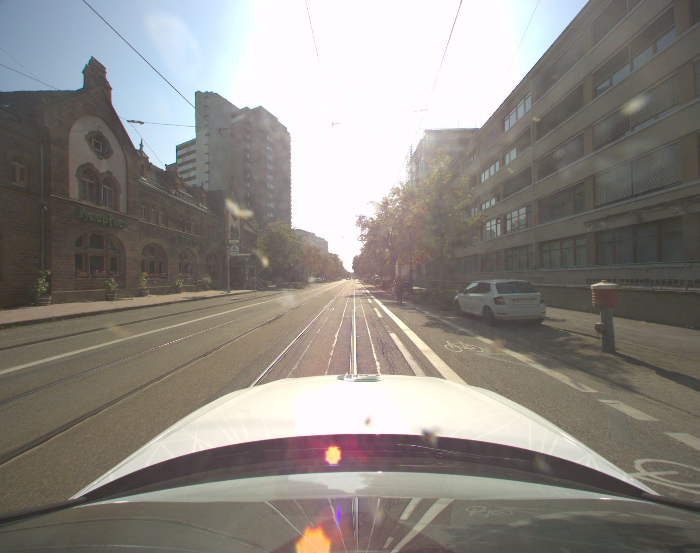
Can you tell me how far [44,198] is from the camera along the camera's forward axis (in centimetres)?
1275

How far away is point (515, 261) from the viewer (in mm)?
30002

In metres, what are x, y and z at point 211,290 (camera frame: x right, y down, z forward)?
(-14.91, 1.56, 27.32)

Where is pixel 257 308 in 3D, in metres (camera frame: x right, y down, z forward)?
(-5.06, 1.72, 13.56)

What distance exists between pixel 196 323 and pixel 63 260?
1019 cm

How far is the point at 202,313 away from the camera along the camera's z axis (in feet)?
40.8

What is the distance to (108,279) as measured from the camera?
15704 millimetres

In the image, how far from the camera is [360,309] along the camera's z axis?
12.6 metres

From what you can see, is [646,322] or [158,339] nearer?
[158,339]

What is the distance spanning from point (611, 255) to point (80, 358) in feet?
91.2

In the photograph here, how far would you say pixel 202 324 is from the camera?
8.94 m

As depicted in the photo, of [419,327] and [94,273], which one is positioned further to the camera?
[94,273]

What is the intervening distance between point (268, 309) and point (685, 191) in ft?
75.6

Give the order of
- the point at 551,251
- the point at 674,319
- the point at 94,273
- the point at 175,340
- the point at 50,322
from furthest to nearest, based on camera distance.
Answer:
the point at 551,251, the point at 94,273, the point at 50,322, the point at 674,319, the point at 175,340

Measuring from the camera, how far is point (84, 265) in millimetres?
14545

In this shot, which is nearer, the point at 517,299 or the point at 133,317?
the point at 517,299

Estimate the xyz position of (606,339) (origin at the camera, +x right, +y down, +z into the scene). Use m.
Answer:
(5.90, 1.48, 6.14)

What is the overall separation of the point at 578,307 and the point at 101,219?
959 inches

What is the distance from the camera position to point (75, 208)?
45.5 ft

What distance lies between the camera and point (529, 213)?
27.2 metres

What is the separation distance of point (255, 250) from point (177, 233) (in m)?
17.5

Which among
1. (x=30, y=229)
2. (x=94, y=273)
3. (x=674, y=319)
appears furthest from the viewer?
(x=94, y=273)

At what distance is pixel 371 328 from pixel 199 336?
466cm
